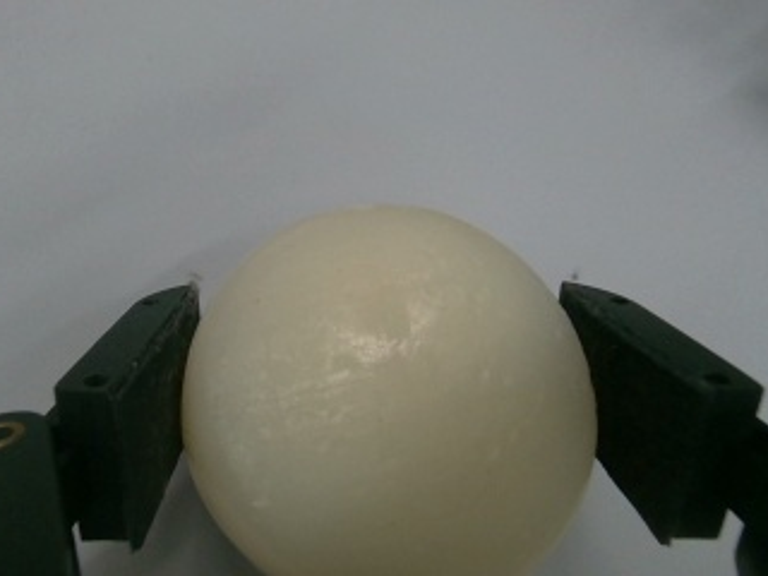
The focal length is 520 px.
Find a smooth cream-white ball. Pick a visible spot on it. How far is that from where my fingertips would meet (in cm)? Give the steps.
Where the fingertips would meet: at (368, 322), depth ≈ 11.4 cm
Smooth cream-white ball: at (390, 406), depth ≈ 6.9 cm
Ahead = object depth - fingertip depth = 6.9 - 11.4 = -4.5 cm
Right of the fingertips ≈ -0.1 cm
Down from the fingertips ≈ 0.8 cm
Total distance = sqrt(ahead^2 + right^2 + down^2) = sqrt((-4.5)^2 + (-0.1)^2 + 0.8^2) = 4.6 cm
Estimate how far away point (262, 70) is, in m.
0.15
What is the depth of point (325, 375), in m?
0.07
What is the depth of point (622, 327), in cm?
8.0
